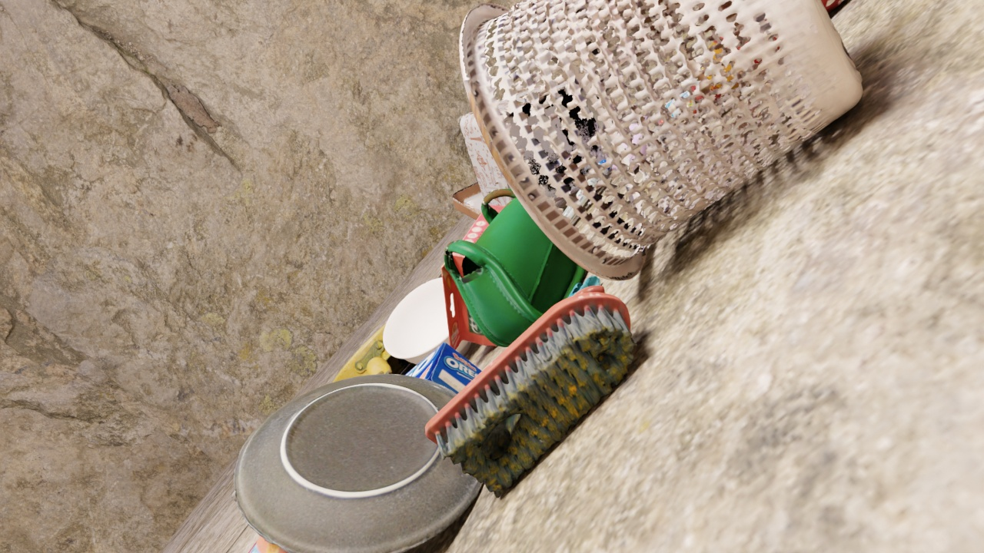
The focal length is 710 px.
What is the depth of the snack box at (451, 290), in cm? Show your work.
Opposite edges: (478, 215), (486, 346)
True span ≈ 13.7 cm
Span in the image = √((486 − 478)² + (346 − 215)²) = 131 px
Depth = focal length × true span ÷ span in the image = 710 × 13.7 ÷ 131 = 74.3 cm
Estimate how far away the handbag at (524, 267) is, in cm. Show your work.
Opposite edges: (485, 198), (574, 293)
True span ≈ 11.8 cm
Span in the image = √((574 − 485)² + (293 − 198)²) = 130 px
Depth = focal length × true span ÷ span in the image = 710 × 11.8 ÷ 130 = 64.4 cm
